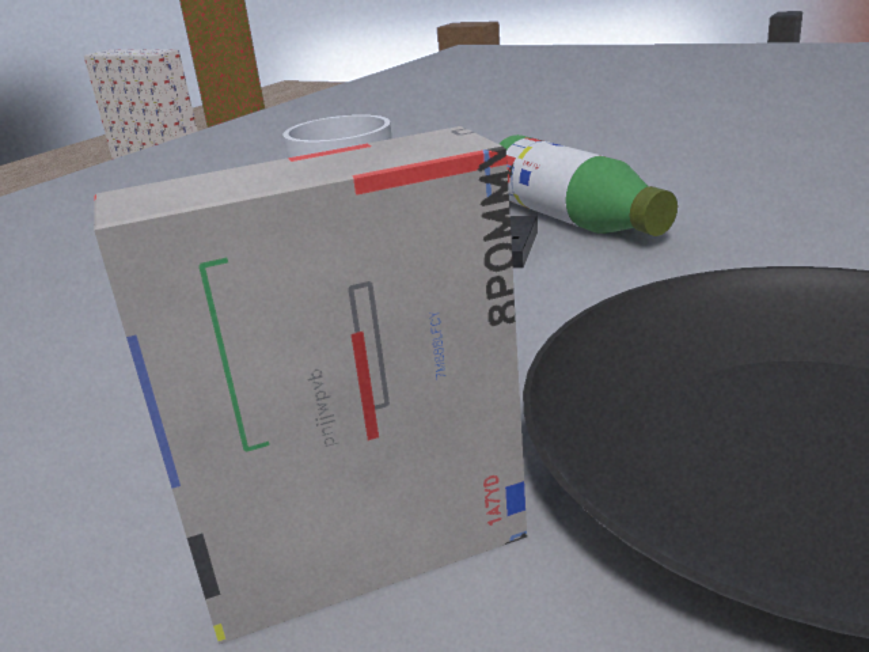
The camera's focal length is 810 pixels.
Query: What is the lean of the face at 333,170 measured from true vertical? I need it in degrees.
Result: 90 degrees
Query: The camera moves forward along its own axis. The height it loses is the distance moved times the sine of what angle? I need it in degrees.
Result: 27 degrees
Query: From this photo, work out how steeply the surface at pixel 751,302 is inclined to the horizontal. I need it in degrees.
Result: 33 degrees
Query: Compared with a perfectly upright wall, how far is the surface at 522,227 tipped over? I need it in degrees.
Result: 89 degrees
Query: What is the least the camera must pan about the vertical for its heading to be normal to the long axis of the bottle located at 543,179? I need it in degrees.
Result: 58 degrees
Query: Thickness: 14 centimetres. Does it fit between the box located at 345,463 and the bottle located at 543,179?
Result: yep
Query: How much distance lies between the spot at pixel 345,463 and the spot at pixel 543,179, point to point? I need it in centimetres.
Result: 36 centimetres
